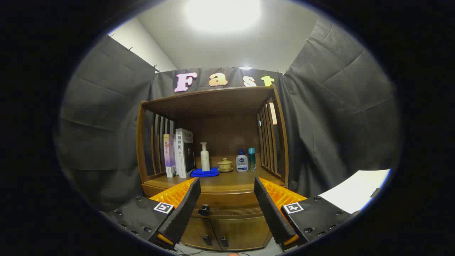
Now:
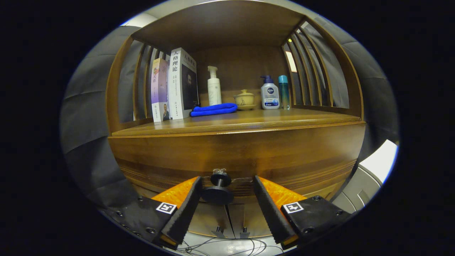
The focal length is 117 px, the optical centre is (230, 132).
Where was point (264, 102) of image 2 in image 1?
[237, 168]
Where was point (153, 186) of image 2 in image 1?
hidden
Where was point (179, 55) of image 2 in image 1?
[181, 135]
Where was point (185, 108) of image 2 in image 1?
[187, 171]
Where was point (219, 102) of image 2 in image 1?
[208, 168]
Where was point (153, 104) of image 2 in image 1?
[167, 167]
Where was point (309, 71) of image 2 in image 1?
[267, 144]
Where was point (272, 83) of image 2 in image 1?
[243, 155]
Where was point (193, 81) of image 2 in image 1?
[191, 150]
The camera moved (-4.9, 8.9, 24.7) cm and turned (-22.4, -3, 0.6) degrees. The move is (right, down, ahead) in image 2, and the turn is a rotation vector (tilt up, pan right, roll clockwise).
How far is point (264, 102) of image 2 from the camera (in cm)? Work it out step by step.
Same point in image 1: (237, 168)
Lens distortion: too large to triangulate
Depth ≈ 37.6 cm
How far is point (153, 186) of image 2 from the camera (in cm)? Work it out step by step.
Same point in image 1: hidden, so can't triangulate
Depth ≈ 16.6 cm
